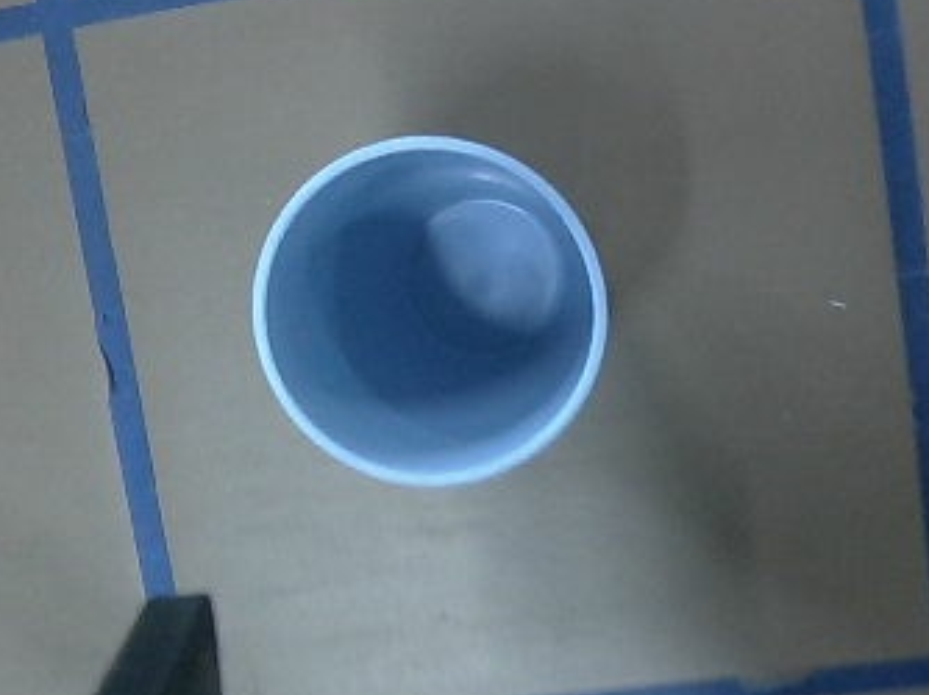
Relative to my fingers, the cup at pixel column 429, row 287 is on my left.
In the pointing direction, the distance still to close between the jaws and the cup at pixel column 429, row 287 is 23 centimetres.
